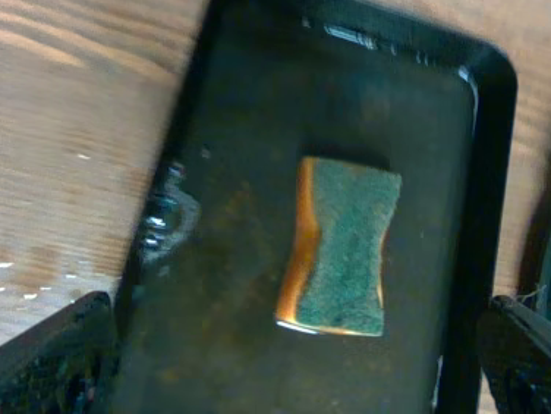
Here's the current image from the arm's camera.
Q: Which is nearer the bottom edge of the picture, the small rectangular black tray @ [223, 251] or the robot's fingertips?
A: the robot's fingertips
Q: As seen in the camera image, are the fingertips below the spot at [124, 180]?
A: yes
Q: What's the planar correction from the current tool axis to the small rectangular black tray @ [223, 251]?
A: left 0.041 meters, down 0.092 meters
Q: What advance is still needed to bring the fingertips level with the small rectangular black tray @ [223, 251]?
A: around 0.139 meters
